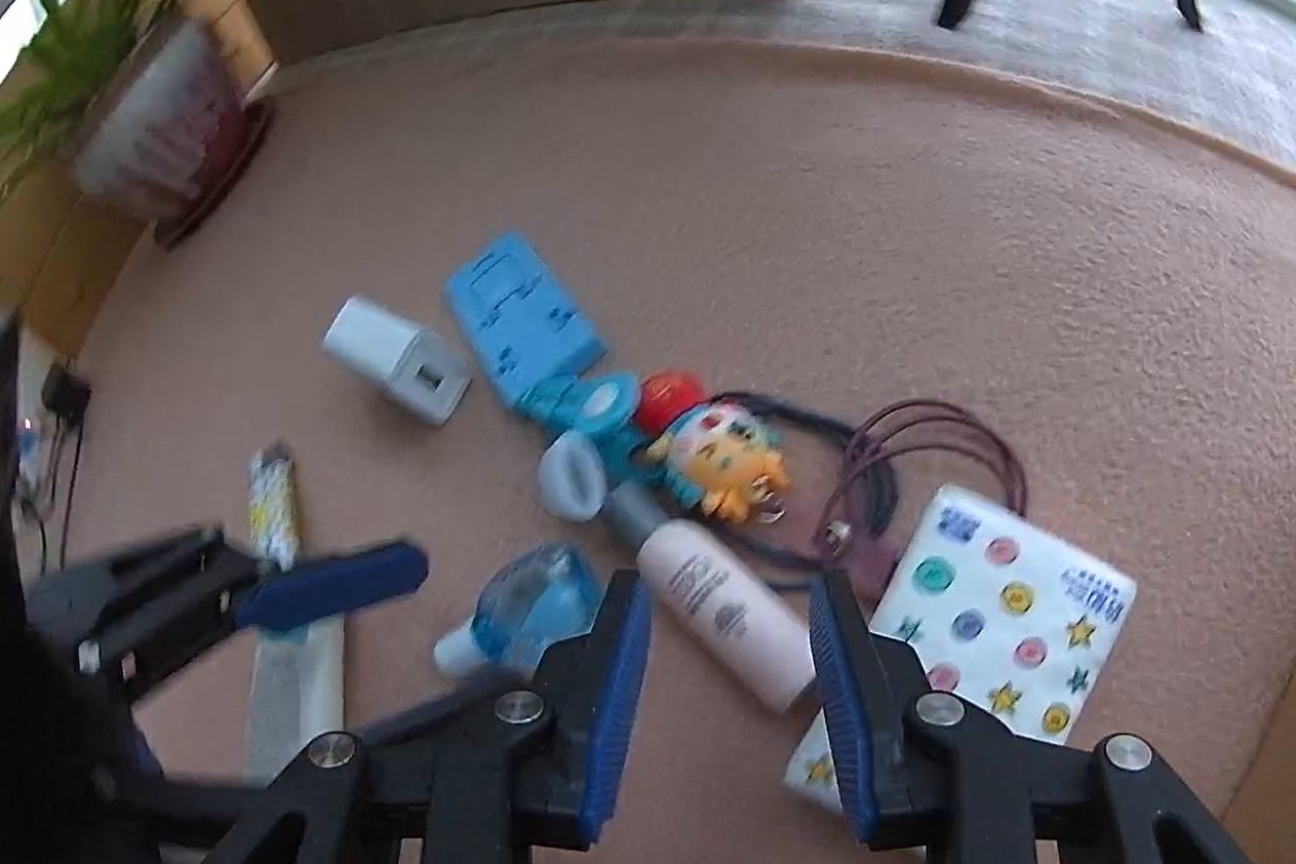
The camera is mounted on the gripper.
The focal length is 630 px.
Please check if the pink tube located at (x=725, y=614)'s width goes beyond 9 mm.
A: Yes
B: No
A
